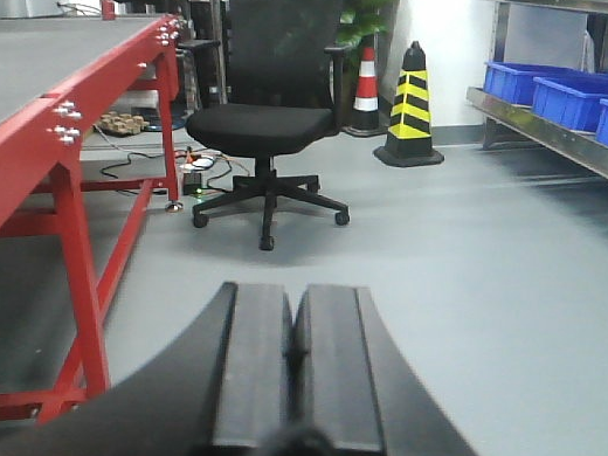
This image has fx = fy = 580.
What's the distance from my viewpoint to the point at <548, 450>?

About 126.9 cm.

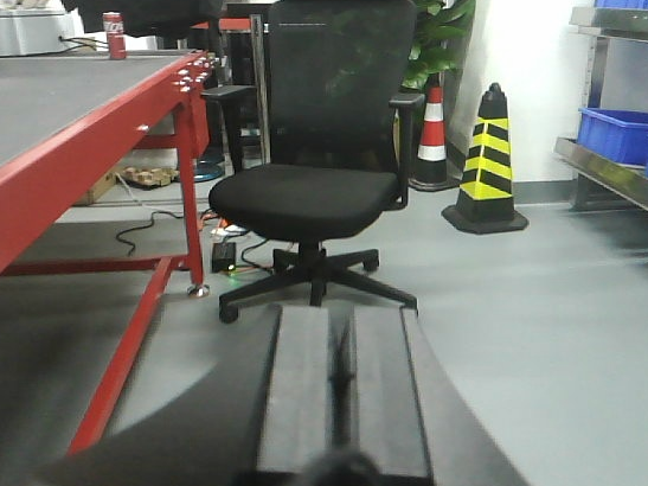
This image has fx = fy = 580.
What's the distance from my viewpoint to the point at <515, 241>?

About 237.0 cm.

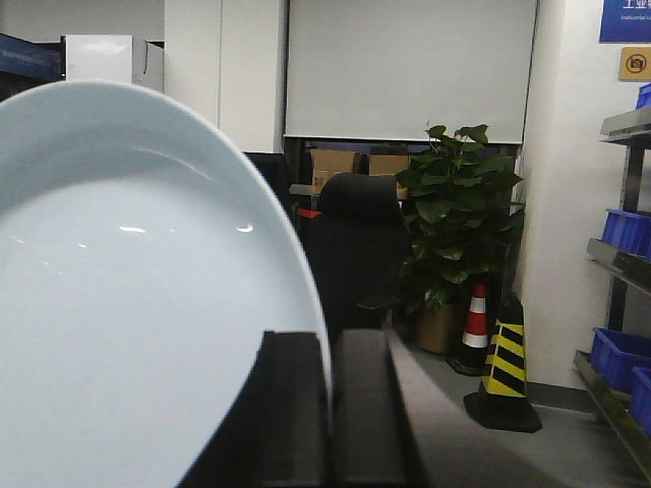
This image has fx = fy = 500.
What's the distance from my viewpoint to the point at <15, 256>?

About 17.8 cm.

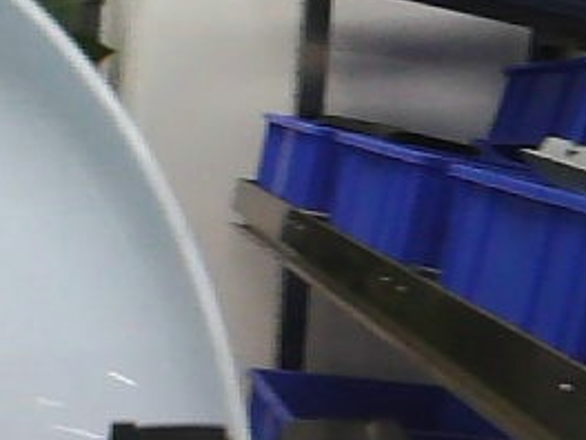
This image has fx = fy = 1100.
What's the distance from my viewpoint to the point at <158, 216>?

About 15.7 cm.

